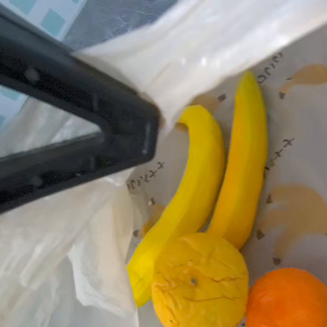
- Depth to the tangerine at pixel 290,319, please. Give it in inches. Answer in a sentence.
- Along the camera's viewing axis, the tangerine at pixel 290,319 is 8 in out.
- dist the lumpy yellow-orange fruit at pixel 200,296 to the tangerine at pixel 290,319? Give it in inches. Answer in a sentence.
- From the lumpy yellow-orange fruit at pixel 200,296 to the tangerine at pixel 290,319 it is 2 in.
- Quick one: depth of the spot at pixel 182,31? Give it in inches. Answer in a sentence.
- The distance from the camera to the spot at pixel 182,31 is 3 in.
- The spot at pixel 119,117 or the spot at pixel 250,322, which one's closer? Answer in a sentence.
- For the spot at pixel 250,322 versus the spot at pixel 119,117, closer to the camera is the spot at pixel 119,117.
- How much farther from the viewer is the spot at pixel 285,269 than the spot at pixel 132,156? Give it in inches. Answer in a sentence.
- Seen from the camera, the spot at pixel 285,269 lies further off than the spot at pixel 132,156 by about 5 in.
